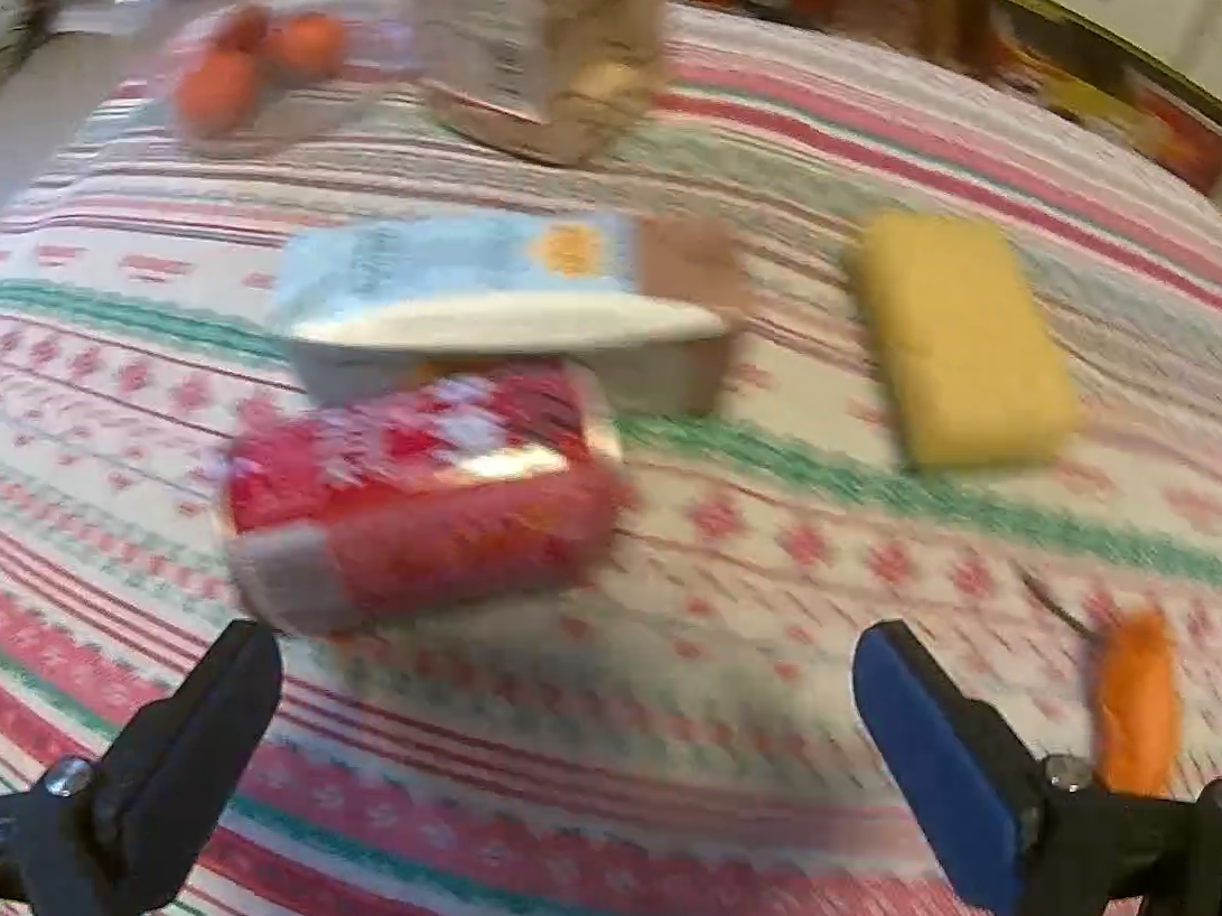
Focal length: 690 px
[request] How about the crushed red can, does it exceed 0.03 m across?
(1) Yes
(2) No
[reply] 1
[request] Depth reading at the crushed red can?
(1) 0.135 m
(2) 0.269 m
[reply] 1
[request] Please compute the straight-line distance between the crushed red can at (467,486) and the yellow sponge at (971,360).
(1) 0.323 m
(2) 0.149 m
(3) 0.069 m
[reply] 2
[request] What distance separates the yellow sponge from the camera?
(1) 0.178 m
(2) 0.083 m
(3) 0.818 m
(4) 0.381 m
[reply] 1
